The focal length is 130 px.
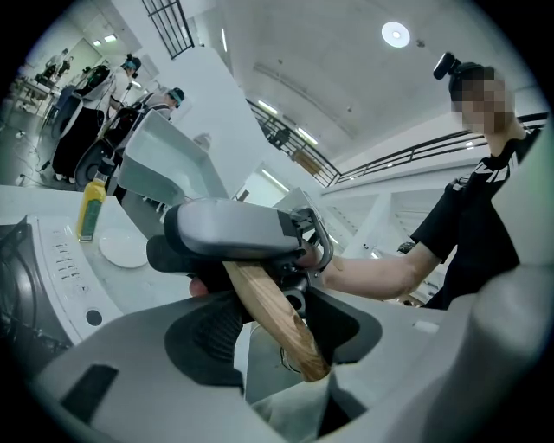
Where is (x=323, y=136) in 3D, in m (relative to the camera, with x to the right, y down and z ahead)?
(2.360, -4.373, 5.714)

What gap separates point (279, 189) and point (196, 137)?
131.04 inches

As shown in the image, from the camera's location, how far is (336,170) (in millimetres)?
3994

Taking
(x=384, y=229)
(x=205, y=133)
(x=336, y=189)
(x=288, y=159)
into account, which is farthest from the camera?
(x=288, y=159)

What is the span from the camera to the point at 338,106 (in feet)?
12.897

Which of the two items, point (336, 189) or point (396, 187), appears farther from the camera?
point (336, 189)

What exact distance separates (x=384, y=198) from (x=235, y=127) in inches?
110.51

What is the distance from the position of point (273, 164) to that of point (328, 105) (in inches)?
148.42

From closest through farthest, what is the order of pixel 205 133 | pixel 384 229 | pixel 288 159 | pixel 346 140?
pixel 384 229, pixel 205 133, pixel 288 159, pixel 346 140

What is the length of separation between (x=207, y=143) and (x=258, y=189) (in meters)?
2.808

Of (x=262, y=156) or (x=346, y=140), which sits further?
(x=346, y=140)

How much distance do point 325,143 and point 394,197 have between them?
5916 mm

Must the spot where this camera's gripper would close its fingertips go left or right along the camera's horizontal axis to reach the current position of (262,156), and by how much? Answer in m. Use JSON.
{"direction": "left", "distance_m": 0.263}

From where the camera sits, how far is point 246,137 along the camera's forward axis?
2.145m

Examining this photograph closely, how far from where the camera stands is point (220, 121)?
2.003 metres

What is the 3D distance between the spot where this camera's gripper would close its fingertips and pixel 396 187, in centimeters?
229.1

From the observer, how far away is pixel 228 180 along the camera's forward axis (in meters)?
2.211

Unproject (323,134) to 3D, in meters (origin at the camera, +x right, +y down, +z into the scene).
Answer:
(2.336, -4.415, 5.627)

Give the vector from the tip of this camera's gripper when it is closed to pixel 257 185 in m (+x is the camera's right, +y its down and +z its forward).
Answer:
(-0.714, -1.429, 4.614)

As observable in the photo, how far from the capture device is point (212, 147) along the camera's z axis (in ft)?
6.772

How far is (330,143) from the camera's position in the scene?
5792 mm

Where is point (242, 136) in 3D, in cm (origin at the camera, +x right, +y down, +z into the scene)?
(-62.5, -160.4, 213.2)

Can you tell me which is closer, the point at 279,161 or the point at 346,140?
the point at 279,161

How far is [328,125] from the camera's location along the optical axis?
16.612 ft

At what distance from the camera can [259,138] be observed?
2189 mm

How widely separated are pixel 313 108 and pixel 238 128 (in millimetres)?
4905
